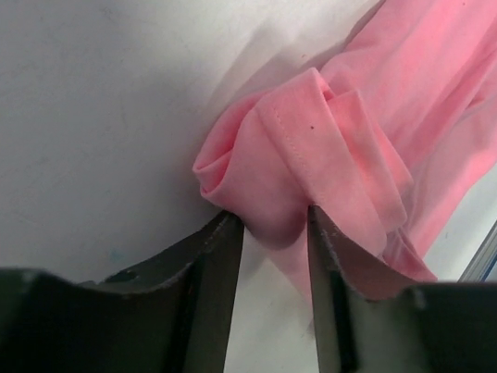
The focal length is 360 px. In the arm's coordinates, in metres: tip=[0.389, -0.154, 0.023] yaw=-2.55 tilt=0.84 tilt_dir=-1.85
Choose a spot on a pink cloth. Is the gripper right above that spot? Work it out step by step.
Pink cloth: at (380, 138)
Where the gripper would land: (273, 211)
Offset right in the image ≈ 0.048 m
Offset up in the image ≈ 0.026 m
Image right, in the arm's axes = (cos(yaw), sin(yaw)) = (cos(-2.55), sin(-2.55)) = (-0.830, -0.558)
Image up, in the arm's axes = (-sin(yaw), cos(yaw)) = (0.558, -0.830)
Move = offset right · image right + offset up · image up = 0.048 · (-0.830, -0.558) + 0.026 · (0.558, -0.830) = (-0.025, -0.048) m
Goal = tip + move = (0.389, -0.154) + (-0.025, -0.048) = (0.364, -0.202) m
Length of the move = √((-0.025)² + (-0.048)²) = 0.054 m
Lined up (within 0.02 m)? 0.054 ≥ 0.02, so no
